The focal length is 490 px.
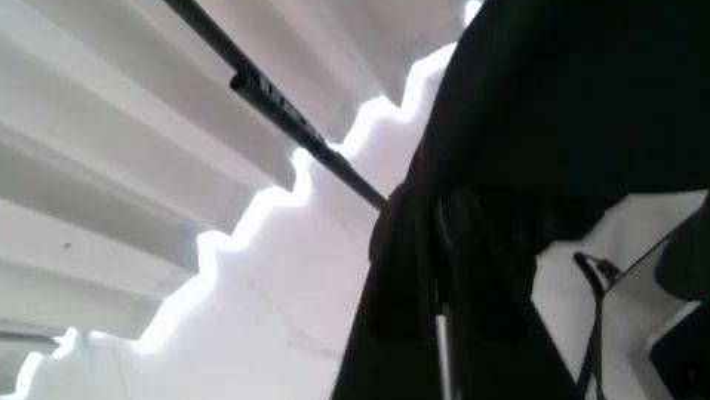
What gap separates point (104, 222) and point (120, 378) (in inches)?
18.88

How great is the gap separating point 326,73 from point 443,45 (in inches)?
14.30

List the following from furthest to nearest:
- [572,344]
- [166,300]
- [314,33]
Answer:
[166,300], [314,33], [572,344]

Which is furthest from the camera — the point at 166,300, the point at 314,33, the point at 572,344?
the point at 166,300

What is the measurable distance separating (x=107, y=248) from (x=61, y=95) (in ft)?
1.47

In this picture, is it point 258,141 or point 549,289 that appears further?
point 258,141

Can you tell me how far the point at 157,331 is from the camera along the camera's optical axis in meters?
1.40

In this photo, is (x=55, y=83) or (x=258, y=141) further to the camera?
(x=258, y=141)

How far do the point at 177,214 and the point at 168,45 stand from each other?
1.619 ft

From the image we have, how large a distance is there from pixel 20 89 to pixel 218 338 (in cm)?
74.1

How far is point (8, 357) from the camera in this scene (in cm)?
147.7

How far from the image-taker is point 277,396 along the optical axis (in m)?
1.20

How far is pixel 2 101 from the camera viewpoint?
0.94m

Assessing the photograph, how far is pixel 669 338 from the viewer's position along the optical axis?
0.69m

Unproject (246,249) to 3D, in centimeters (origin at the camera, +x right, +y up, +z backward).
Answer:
(-29.9, -13.9, -137.6)

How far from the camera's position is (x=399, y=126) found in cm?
133.0

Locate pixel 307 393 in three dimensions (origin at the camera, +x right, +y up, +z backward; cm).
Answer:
(-11.2, -46.9, -117.2)

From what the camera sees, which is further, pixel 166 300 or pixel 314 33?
pixel 166 300

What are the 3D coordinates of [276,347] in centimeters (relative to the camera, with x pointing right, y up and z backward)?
(-19.7, -37.8, -124.8)

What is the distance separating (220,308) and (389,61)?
0.82 meters

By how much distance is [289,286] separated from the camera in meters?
1.29

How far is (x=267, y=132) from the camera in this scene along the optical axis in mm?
1311

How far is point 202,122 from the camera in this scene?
114.8cm
